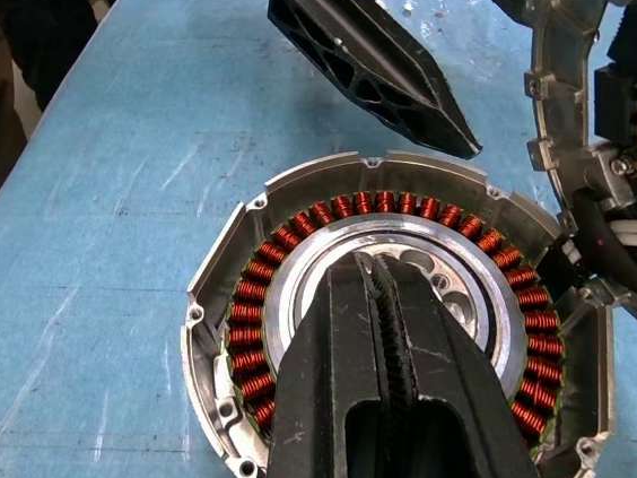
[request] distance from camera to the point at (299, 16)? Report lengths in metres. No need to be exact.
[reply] 0.13 m.
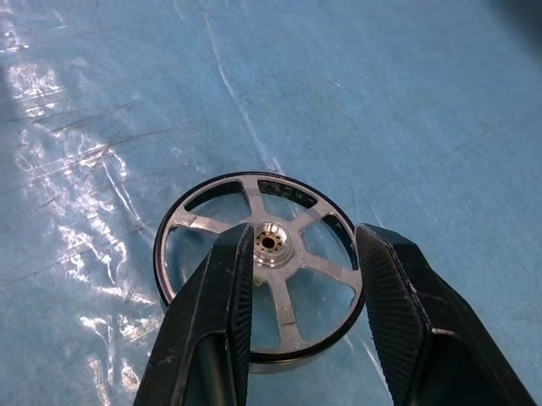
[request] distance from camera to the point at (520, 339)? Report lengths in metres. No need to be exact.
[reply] 0.16 m.
